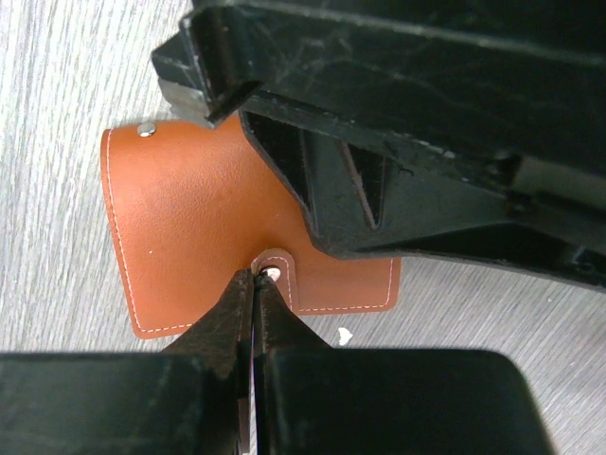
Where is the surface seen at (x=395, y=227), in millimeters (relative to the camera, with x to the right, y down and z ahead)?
(23, 0, 107)

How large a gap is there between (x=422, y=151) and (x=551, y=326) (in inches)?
7.45

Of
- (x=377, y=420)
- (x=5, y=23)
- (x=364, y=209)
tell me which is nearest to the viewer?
(x=377, y=420)

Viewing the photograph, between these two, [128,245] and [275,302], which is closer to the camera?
[275,302]

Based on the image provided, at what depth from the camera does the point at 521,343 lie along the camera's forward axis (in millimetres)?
210

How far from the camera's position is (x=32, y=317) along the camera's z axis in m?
0.173

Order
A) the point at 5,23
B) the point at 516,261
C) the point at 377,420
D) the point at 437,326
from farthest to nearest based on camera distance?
the point at 437,326 > the point at 5,23 > the point at 516,261 > the point at 377,420

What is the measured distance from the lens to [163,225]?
14.1 centimetres

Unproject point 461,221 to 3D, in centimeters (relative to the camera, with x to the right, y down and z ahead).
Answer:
(3.4, -0.1, 9.2)

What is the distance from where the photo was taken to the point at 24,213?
15.2 cm

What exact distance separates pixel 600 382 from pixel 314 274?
7.02 inches

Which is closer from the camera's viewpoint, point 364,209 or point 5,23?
point 364,209

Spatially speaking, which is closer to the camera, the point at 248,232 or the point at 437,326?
the point at 248,232

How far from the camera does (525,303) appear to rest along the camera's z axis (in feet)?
0.655

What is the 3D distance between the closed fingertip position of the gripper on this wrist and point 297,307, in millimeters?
22

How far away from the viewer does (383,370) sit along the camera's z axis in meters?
0.034

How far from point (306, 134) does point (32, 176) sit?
0.115 m

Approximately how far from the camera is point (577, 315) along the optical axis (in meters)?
0.206

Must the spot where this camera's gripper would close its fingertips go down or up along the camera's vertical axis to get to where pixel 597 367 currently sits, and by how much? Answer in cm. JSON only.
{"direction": "down", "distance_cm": 5.2}

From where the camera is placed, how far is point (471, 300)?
195 mm

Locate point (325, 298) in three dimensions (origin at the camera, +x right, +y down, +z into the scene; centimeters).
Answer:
(0.8, 2.7, 16.1)

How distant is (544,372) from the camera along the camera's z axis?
22.1 cm

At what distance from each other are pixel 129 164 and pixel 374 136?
0.101 meters

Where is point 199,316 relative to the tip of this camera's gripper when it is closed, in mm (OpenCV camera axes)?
(-22, 14, 6)

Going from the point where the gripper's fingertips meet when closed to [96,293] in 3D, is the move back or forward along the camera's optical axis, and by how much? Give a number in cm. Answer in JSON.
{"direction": "forward", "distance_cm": 2.3}

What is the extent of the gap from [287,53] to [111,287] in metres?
0.155

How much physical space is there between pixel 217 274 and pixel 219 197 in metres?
0.029
